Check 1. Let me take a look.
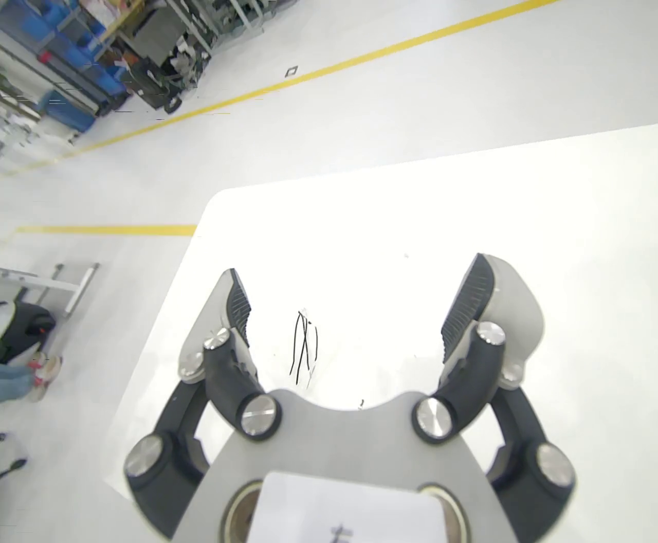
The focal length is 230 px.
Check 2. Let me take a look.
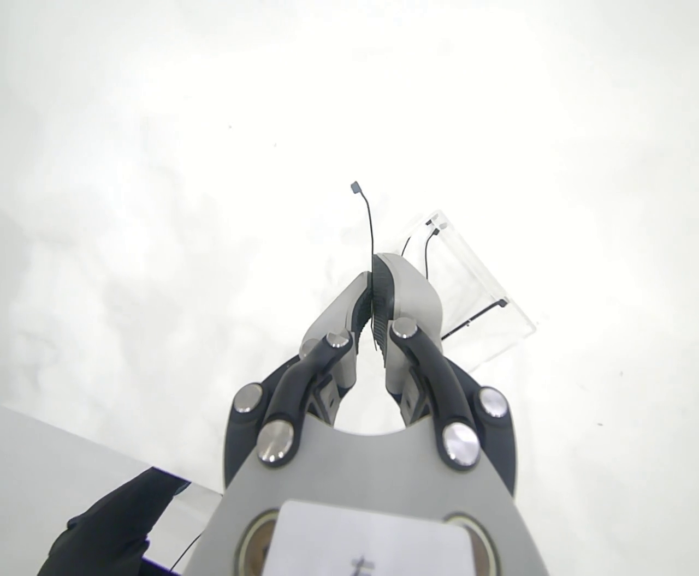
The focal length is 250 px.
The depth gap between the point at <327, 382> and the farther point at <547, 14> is 6 centimetres.
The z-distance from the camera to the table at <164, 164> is 18 centimetres.
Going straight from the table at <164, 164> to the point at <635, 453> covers 43 centimetres.
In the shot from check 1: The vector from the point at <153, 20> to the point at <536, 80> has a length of 400 centimetres.
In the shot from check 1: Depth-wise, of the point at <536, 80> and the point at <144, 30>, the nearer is the point at <536, 80>.
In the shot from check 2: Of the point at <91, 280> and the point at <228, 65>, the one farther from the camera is the point at <91, 280>.
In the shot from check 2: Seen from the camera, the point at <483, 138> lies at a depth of 16 centimetres.
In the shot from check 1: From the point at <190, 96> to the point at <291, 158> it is 229 centimetres.
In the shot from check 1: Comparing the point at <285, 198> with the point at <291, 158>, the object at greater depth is the point at <291, 158>.
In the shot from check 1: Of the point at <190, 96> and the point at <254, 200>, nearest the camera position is the point at <254, 200>.
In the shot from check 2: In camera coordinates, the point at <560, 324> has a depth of 18 centimetres.
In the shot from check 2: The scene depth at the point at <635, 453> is 20 centimetres.
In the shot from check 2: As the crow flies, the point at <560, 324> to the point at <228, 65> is 29 centimetres.
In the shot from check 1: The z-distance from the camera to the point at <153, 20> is 266 centimetres.
